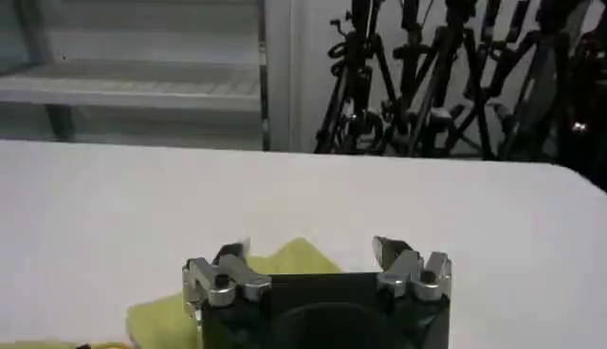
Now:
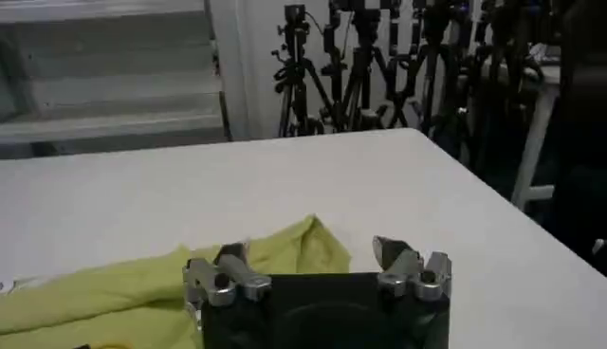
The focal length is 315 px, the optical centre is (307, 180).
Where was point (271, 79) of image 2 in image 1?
[324, 56]
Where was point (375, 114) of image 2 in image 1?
[448, 115]
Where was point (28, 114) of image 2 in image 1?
[44, 66]
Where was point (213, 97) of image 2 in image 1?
[254, 71]
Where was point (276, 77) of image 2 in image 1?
[330, 54]
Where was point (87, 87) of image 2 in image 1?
[110, 43]
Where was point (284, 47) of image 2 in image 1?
[348, 16]
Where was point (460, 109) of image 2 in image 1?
[576, 125]
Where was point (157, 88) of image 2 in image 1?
[189, 53]
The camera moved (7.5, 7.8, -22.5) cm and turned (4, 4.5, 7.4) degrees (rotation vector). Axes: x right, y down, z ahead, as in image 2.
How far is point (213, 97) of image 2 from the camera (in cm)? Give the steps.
Same point in image 1: (254, 71)
Lens distortion: small
Without the rotation = (254, 71) rotated by (-4, -4.5, -7.4) degrees = (217, 103)
Disparity in y = 103 - 97 = 6 px, too small to triangulate
Depth ≈ 132.6 cm
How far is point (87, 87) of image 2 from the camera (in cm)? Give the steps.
Same point in image 1: (110, 43)
Lens distortion: small
Without the rotation = (110, 43) rotated by (-4, -4.5, -7.4) degrees = (64, 90)
Disparity in x = 64 - 87 = -23 px
Pixels from centre = 64 - 307 = -243 px
Depth = (focal length × move right - pixels from centre × move ahead) / disparity = (315 × 7.5 - (-243) × (-22.5)) / (-23) = (2362.5 - 5467.5) / (-23) = -3105 / (-23) = 135.0 cm
